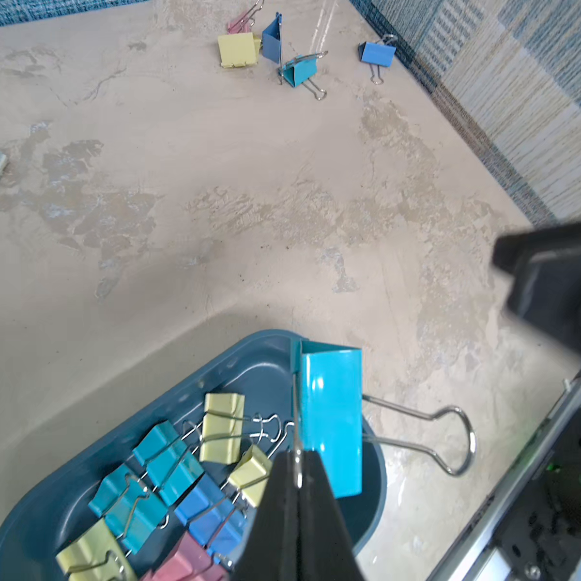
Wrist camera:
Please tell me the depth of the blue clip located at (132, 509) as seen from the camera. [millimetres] 237 mm
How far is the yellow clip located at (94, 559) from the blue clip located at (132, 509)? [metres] 0.033 m
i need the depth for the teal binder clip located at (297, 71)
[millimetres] 434 mm
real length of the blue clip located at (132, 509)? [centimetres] 5.1 cm
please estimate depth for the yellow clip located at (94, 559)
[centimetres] 22.1 cm
